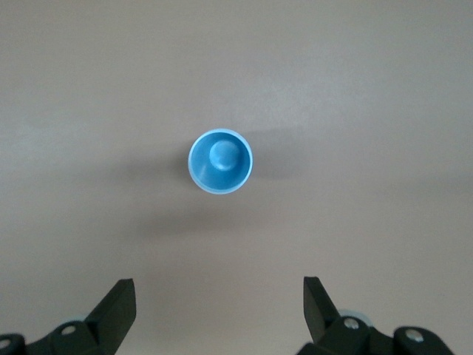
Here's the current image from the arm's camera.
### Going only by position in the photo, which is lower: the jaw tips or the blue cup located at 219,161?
the jaw tips

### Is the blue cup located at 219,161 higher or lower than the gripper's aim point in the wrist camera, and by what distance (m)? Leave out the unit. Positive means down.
-0.052

